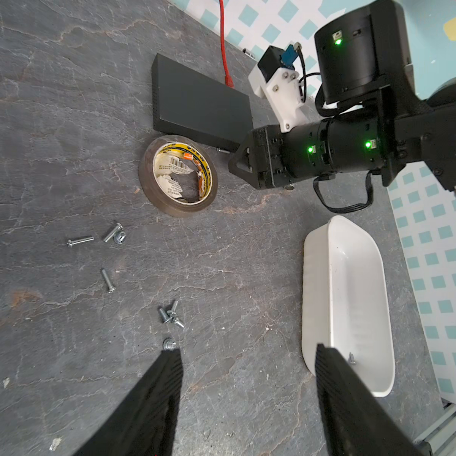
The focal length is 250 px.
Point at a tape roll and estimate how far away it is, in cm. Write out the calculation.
Position in the image: (171, 148)
Edge pixels: (151, 142), (201, 209)
Apparent size = √((201 - 151)² + (209 - 142)²) = 84 px
Physical size ≈ 9.9 cm
Distance from the camera = focal length · physical size / apparent size = 250 · 9.9 / 84 = 29.5 cm
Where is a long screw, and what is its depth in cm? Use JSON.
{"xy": [111, 287], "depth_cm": 25.2}
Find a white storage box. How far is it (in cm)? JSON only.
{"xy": [346, 322], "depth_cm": 45.9}
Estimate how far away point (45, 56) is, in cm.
27.9
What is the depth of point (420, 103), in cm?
19.5
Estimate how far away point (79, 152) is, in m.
0.271
